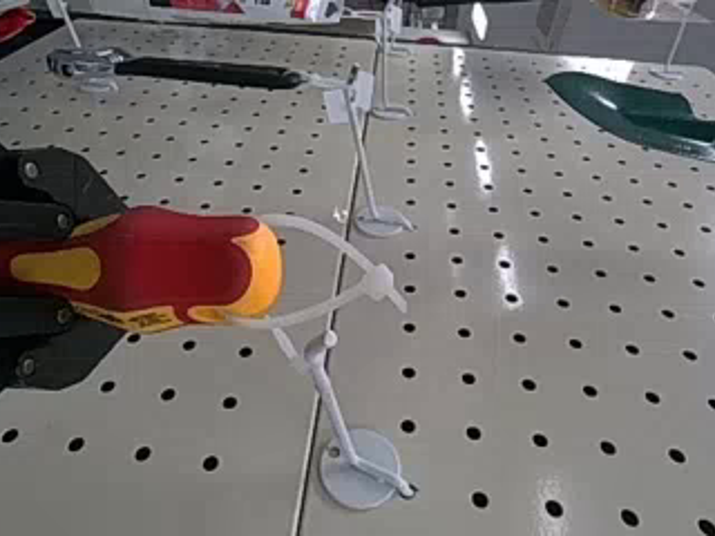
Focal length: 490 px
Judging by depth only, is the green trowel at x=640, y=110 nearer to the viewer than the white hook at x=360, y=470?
No.
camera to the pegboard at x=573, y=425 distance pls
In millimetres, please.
220 millimetres.
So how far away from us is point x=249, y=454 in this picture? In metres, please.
0.201 metres.
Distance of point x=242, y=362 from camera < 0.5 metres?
Yes.
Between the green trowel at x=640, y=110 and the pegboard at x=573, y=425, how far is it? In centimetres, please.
17.1 centimetres.
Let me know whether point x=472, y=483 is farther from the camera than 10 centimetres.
Yes.
